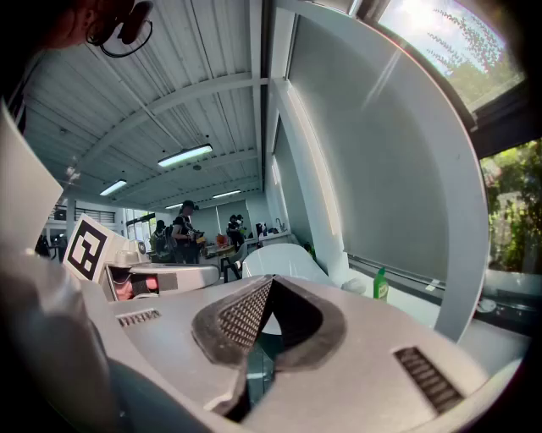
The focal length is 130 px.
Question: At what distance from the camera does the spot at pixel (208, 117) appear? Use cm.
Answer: 175.4 cm or so.

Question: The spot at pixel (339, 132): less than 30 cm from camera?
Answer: no

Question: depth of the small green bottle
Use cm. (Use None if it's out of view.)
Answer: Around 42.7 cm.

